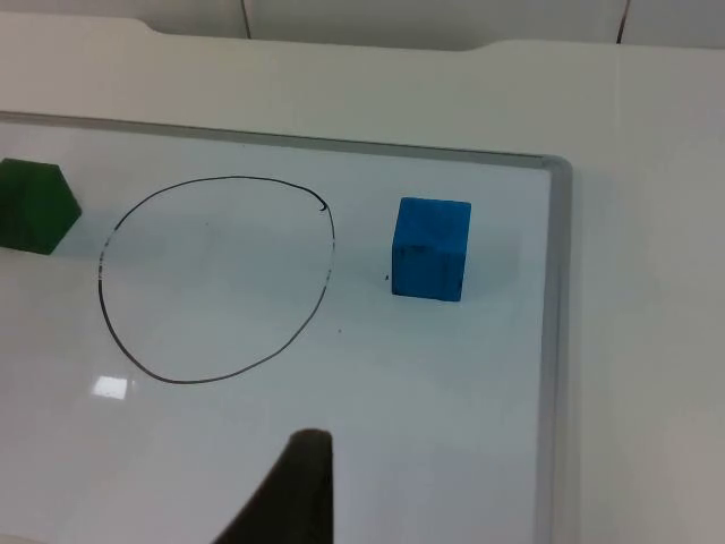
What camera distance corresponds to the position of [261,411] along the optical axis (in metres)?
0.429

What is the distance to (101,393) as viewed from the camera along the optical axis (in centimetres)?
44.5

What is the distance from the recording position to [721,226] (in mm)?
515

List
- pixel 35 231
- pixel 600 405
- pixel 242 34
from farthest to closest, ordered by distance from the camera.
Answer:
pixel 242 34, pixel 35 231, pixel 600 405

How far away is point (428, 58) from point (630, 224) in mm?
286

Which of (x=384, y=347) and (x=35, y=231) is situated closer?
(x=384, y=347)

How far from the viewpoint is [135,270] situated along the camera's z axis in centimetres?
51.6

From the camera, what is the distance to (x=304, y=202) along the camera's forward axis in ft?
1.819

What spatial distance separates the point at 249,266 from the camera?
1.676 ft

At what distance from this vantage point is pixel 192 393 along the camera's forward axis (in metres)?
0.441

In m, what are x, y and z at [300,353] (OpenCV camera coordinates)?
(-0.040, 0.041, 0.457)

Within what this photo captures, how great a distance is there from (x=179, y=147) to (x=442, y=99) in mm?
244

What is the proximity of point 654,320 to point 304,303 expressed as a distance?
0.236m

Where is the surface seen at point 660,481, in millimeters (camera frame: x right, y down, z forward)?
(167, 105, 388)

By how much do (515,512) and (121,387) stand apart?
0.256 metres

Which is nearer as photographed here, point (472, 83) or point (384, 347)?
point (384, 347)

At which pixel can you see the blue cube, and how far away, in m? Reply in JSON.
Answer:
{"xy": [431, 249], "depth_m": 0.441}

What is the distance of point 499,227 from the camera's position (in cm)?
52.3
